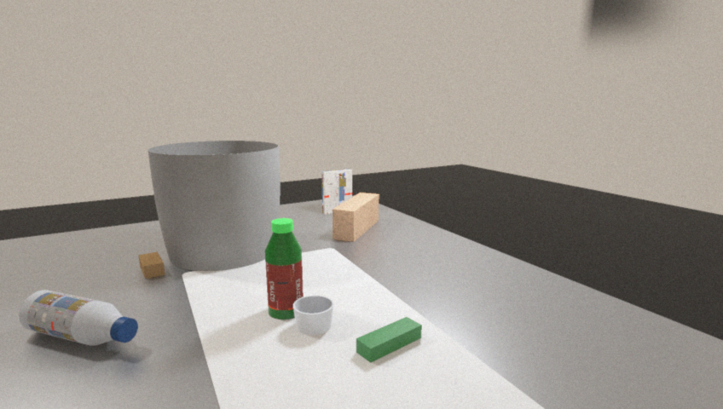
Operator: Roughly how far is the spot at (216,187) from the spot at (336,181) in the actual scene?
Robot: 46.0 cm
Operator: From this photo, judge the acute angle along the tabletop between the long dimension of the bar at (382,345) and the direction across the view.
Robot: 39°
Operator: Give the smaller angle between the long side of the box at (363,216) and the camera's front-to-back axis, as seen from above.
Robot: 20°
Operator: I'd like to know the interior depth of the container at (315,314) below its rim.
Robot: 2.8 cm
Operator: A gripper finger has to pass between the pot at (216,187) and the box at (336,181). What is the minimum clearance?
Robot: 22.1 cm
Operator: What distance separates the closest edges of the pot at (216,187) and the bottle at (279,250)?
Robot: 16.2 cm
